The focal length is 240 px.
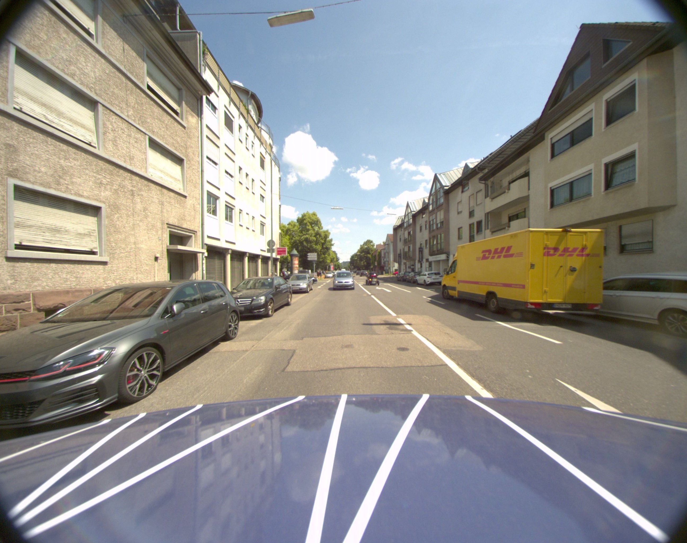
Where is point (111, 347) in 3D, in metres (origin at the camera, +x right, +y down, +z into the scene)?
(-2.73, 0.86, 2.82)

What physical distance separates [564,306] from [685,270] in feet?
20.2

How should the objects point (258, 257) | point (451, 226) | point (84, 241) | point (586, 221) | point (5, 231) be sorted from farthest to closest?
point (451, 226) > point (258, 257) > point (586, 221) > point (84, 241) > point (5, 231)

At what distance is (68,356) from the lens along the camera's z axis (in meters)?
2.60

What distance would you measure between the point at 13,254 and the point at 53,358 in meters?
5.20

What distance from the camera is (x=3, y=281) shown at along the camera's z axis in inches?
196

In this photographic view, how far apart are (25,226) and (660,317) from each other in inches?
596

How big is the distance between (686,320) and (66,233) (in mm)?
15148

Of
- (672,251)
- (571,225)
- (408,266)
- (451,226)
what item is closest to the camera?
(672,251)

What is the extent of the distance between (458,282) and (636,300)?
534 cm

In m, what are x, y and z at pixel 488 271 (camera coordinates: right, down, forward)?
(5.19, -0.10, 8.73)

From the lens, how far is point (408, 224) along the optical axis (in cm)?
4274

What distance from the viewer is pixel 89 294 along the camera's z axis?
259 inches

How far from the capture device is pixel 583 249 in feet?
21.8

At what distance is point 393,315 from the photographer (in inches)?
344

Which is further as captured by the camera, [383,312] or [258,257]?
[258,257]

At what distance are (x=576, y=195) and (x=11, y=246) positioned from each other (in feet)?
67.9

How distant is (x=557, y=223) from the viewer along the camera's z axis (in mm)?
13156

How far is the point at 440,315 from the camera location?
8890mm

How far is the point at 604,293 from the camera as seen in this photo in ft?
22.0

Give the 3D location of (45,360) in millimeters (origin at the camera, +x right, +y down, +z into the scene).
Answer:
(-3090, 887, 2494)

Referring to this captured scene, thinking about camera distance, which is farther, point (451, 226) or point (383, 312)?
point (451, 226)
